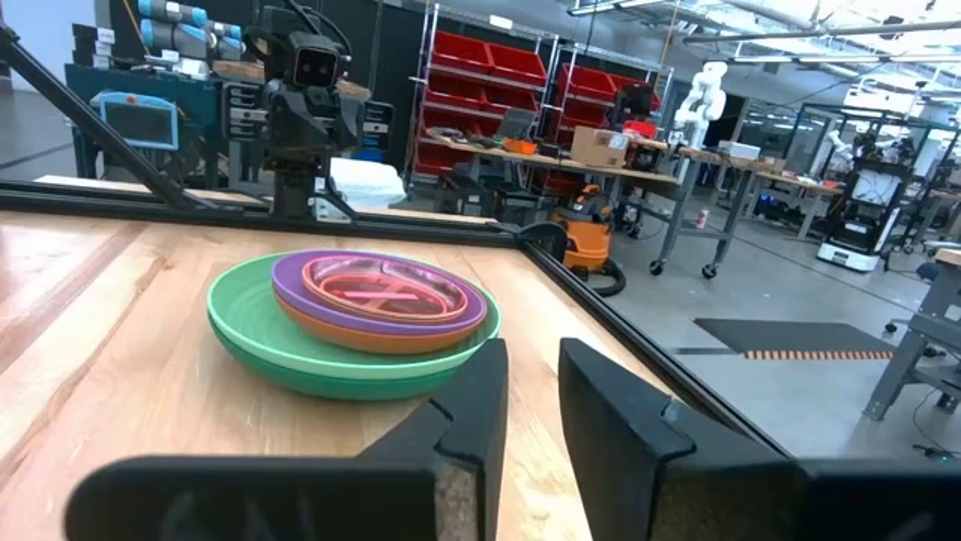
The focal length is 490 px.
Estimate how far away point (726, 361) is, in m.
2.59
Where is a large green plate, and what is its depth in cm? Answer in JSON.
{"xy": [248, 317], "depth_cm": 41.3}
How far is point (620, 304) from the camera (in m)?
3.13
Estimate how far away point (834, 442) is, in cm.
205.2
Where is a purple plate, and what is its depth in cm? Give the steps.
Location: (289, 268)
Opposite edges: (272, 278), (485, 308)
Span in pixels = sqrt((485 - 272)^2 + (308 - 278)^2) = 215 px
Physical span: about 18.6 cm
Depth = focal length * physical span / span in pixels = 490 * 18.6 / 215 = 42.4 cm
